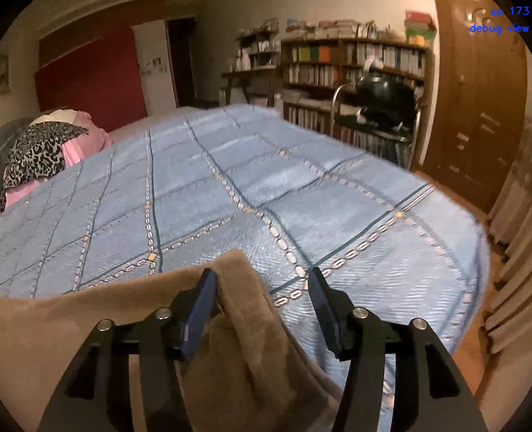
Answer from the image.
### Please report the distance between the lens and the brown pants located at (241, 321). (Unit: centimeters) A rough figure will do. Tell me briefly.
Somewhere near 11 centimetres.

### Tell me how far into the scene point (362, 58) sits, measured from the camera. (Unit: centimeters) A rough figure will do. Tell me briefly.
That's 129 centimetres.

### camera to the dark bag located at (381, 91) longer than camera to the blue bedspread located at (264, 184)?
Yes.

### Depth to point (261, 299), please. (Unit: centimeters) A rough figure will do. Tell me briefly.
Roughly 12 centimetres from the viewpoint.

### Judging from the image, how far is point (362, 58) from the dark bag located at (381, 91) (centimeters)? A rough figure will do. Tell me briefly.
About 60 centimetres apart.

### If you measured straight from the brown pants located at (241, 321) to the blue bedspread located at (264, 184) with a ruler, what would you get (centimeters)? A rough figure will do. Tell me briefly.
roughly 23 centimetres

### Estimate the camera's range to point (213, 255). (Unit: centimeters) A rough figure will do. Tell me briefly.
Close to 20 centimetres.

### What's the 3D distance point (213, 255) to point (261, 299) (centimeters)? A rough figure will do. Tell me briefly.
Somewhere around 9 centimetres.

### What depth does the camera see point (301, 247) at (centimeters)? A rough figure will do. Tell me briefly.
Close to 20 centimetres.

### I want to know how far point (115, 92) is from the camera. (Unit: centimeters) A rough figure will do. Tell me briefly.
219 centimetres from the camera.

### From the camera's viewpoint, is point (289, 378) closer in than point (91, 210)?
Yes.

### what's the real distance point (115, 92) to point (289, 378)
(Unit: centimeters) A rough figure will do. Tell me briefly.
It comes to 368 centimetres.

